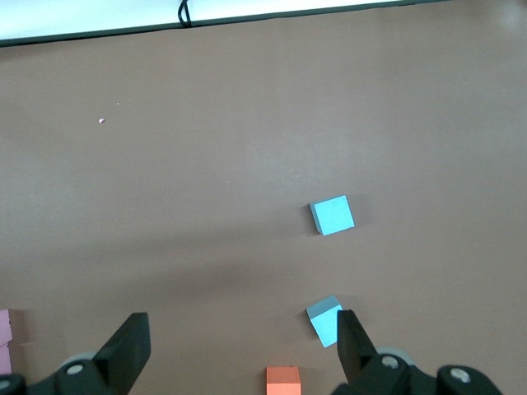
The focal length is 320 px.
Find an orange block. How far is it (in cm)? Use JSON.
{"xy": [282, 378], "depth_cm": 59.2}
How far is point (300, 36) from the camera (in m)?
0.618
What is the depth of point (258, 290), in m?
0.626
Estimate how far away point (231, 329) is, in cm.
62.6
